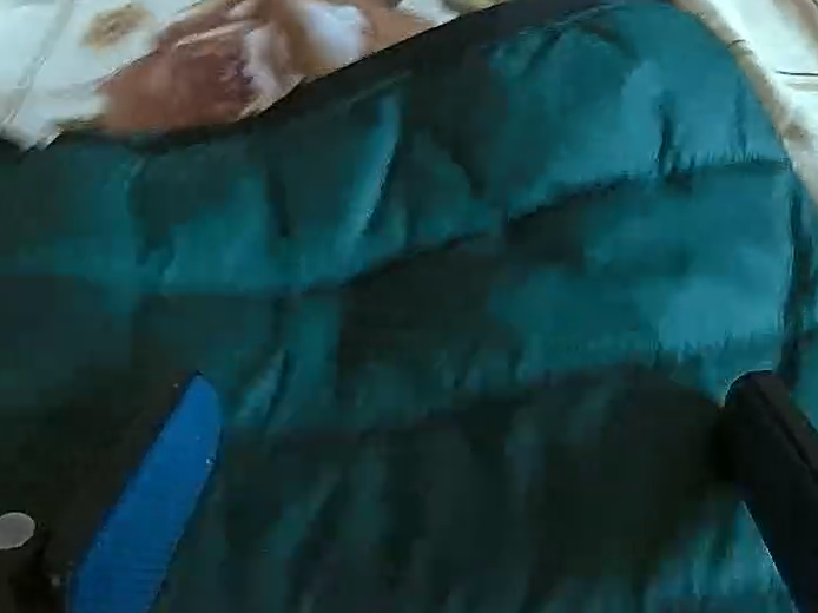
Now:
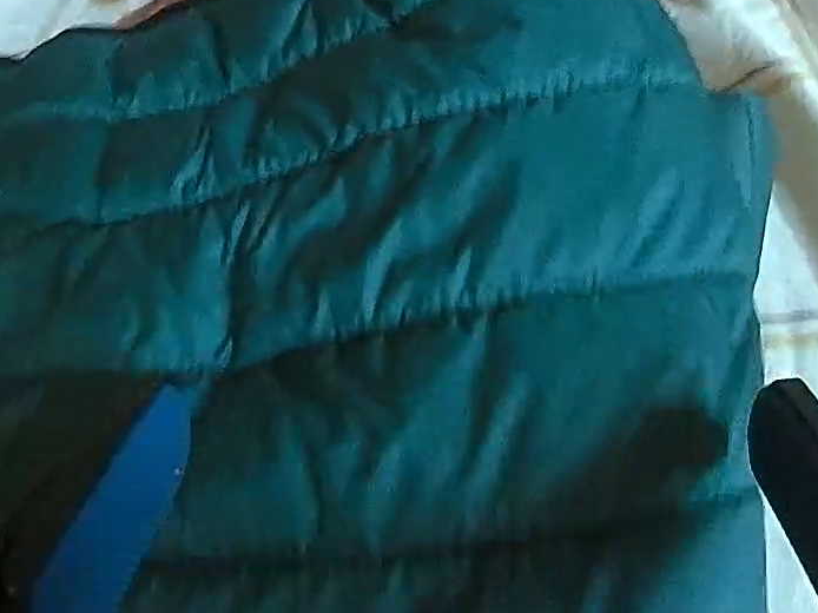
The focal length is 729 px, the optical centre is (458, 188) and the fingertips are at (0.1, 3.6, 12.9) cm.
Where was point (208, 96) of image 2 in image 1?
[268, 277]
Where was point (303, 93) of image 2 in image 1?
[391, 300]
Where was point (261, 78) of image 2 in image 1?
[341, 271]
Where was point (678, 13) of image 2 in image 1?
[786, 153]
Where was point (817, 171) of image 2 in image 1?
out of view
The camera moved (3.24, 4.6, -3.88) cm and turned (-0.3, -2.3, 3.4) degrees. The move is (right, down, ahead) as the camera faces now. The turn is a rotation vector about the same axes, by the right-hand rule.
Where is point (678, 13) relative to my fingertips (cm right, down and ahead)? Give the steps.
Match in image 1: (786, 153)
Lens distortion: large, but it has little effect on this depth
With the camera's turn undone = (786, 153) rotated by (0.3, 2.3, -3.4) degrees = (819, 128)
Disparity in x = 819 − 678 = 141 px
Pixels from centre = 819 − 458 = 361 px
Depth = (focal length × move right − pixels from centre × move ahead) ÷ disparity = (729 × 3.24 − 361 × (-3.88)) ÷ 141 = (2361.96 − (-1400.68)) ÷ 141 = 3762.64 ÷ 141 = 26.7 cm
Right of the camera ≈ 8.5 cm
Down from the camera ≈ -6.8 cm
Offset = (right, down, depth) − fingertips = (8.5, -6.8, 26.7) − (0.1, 3.6, 12.9) = (8.4, -10.4, 13.8) cm
Is that point where the fingertips would close? no
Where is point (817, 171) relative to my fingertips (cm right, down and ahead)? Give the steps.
Match in image 1: out of view, so can't triangulate
Depth by eye ≈ 22.1 cm
Right of the camera ≈ 11.9 cm
Down from the camera ≈ -0.6 cm
Offset = (right, down, depth) − fingertips = (11.9, -0.6, 22.1) − (0.1, 3.6, 12.9) = (11.8, -4.2, 9.2) cm
Is that point where the fingertips would close? no
